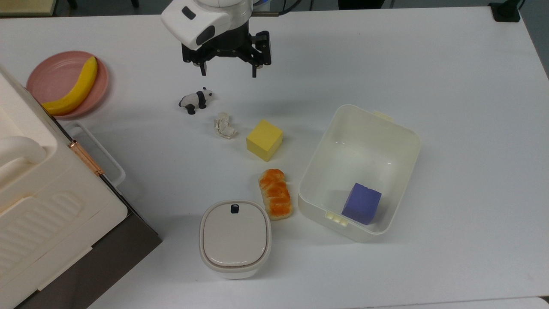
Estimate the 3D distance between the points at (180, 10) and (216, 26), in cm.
5.2
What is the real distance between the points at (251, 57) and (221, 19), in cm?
15.1
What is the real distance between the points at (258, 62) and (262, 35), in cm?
5.8
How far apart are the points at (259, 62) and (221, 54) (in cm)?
6.8
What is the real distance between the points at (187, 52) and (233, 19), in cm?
14.8
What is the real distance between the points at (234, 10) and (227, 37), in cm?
6.1
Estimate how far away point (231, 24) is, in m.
0.53
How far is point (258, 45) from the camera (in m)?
0.63
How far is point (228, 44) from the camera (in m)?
0.58
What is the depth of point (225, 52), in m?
0.64
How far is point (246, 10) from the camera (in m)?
0.53
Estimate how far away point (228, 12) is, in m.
0.51
